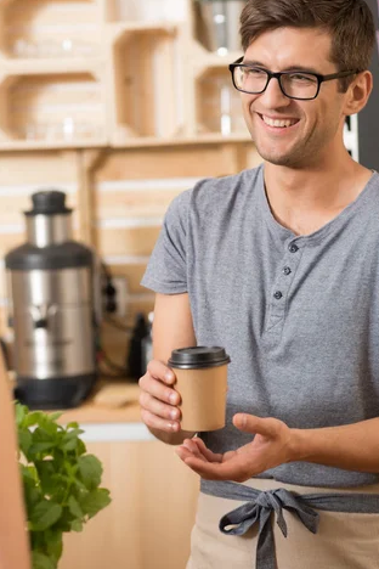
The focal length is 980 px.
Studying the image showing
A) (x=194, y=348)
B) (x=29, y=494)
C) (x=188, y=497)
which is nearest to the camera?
(x=29, y=494)

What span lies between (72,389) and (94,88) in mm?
1008

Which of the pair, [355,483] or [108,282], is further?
[108,282]

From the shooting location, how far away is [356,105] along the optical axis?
5.13 feet

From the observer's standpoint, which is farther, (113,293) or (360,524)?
(113,293)

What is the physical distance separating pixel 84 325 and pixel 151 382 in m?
1.60

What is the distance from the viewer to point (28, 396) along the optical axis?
114 inches

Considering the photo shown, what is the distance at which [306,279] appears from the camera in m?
1.50

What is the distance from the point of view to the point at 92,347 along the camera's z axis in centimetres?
296

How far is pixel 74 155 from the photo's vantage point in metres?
3.24

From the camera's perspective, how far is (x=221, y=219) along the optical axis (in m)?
1.62

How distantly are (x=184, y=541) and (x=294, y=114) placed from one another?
163 centimetres

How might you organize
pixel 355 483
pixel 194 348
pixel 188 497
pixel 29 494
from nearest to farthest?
pixel 29 494 → pixel 194 348 → pixel 355 483 → pixel 188 497

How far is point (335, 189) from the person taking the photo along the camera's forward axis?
1.54 metres

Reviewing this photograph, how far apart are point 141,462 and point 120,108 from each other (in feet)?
3.71

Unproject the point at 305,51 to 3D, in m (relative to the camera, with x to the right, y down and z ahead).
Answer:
(0.17, -0.34, 1.45)

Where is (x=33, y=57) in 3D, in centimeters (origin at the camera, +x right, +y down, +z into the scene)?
(-50, -72, 313)

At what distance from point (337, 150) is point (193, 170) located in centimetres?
172

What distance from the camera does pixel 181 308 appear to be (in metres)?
1.64

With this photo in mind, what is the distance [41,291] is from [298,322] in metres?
1.51

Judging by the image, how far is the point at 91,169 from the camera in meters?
3.25

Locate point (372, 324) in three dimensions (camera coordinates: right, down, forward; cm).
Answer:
(27, 6, 147)

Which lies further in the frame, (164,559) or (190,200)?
(164,559)
